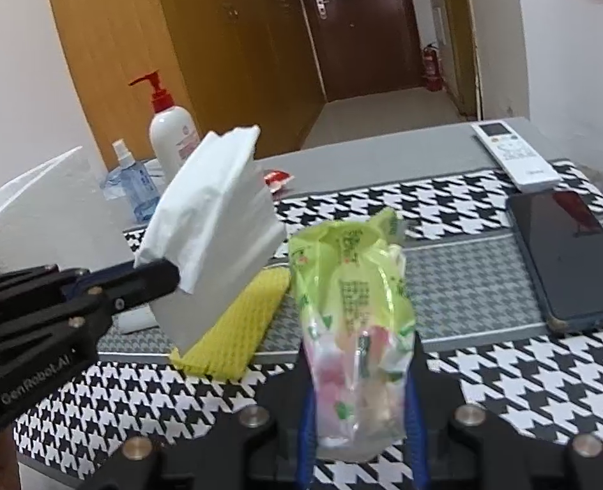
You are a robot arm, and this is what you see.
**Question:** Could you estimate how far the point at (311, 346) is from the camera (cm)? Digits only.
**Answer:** 10.3

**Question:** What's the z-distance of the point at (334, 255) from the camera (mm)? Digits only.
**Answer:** 120

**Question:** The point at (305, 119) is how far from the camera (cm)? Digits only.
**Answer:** 312.0

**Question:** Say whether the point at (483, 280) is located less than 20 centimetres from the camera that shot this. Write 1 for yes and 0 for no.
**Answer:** 0

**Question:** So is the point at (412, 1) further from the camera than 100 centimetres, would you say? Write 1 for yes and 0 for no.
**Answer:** 1

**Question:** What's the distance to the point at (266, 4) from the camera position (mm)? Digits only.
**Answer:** 2427

